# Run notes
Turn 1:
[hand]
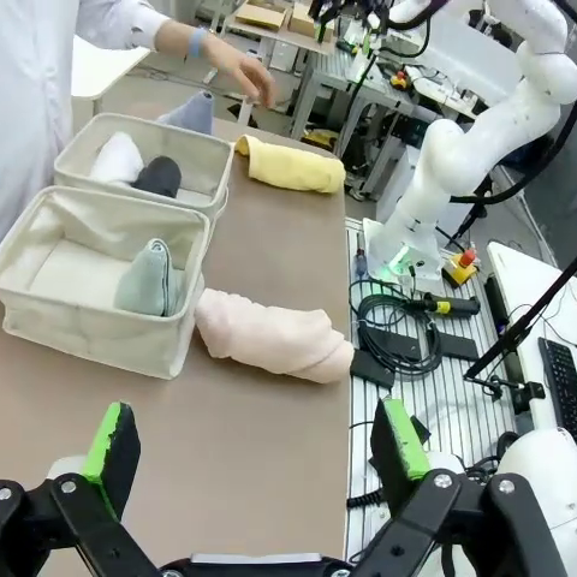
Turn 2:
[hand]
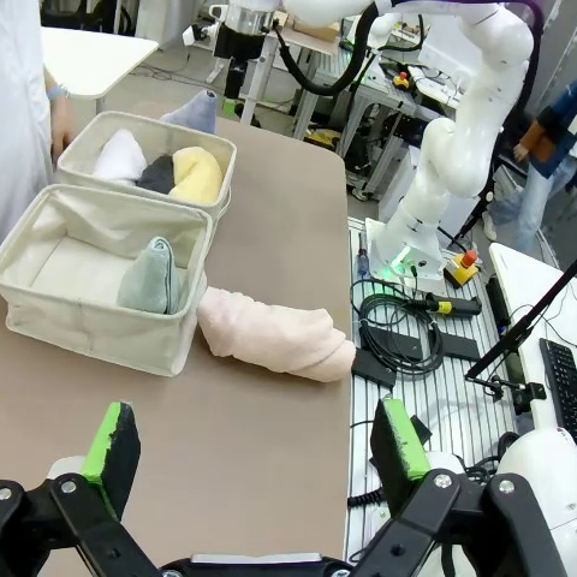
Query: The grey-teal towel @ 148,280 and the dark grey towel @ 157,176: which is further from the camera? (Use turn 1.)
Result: The dark grey towel.
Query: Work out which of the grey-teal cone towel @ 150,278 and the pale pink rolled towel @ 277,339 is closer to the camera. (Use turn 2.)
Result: The grey-teal cone towel.
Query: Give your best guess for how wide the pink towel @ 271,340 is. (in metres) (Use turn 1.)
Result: 0.092 m.
